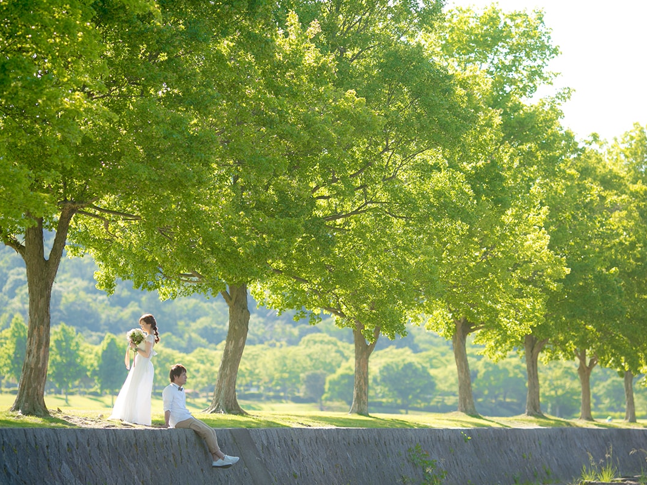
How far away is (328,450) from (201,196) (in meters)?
7.26

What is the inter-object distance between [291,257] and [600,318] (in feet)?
62.6

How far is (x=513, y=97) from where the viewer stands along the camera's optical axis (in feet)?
121

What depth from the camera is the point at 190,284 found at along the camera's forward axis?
27.3 m

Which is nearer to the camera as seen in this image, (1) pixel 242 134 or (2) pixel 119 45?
(2) pixel 119 45

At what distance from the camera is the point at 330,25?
26750mm

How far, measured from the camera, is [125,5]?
16.2 m

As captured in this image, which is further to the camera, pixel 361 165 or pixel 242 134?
pixel 361 165

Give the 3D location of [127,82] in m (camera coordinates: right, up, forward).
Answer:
(-4.31, 3.51, 17.64)

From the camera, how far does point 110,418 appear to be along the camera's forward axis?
51.3ft

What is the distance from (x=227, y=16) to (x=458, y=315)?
63.3 feet

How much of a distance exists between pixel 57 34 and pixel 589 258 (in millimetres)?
28431

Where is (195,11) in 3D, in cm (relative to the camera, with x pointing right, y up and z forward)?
(-295, 532, 1849)

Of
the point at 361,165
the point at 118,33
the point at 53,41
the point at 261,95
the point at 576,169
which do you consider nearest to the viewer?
the point at 53,41

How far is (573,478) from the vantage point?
19.7 metres

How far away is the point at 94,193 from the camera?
17.7m

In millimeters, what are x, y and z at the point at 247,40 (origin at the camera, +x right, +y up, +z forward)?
(-1892, 4995, 19848)

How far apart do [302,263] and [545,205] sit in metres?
16.1

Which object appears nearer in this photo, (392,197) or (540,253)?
(392,197)

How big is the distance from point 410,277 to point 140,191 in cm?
1156

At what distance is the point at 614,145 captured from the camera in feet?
154

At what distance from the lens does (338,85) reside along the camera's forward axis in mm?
25761

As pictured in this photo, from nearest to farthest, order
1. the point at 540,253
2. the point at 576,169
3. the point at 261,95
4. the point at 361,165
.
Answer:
the point at 261,95 → the point at 361,165 → the point at 540,253 → the point at 576,169
